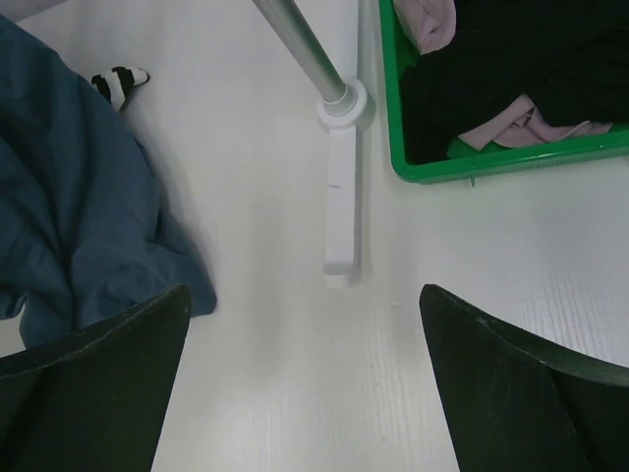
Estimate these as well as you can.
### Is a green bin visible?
yes

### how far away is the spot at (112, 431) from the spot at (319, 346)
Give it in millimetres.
about 294 millimetres

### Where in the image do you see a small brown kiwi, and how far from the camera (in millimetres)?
I can't tell, because I don't see any small brown kiwi.

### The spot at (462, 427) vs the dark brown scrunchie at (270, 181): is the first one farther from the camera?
I can't spot any dark brown scrunchie.

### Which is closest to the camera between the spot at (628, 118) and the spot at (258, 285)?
the spot at (628, 118)

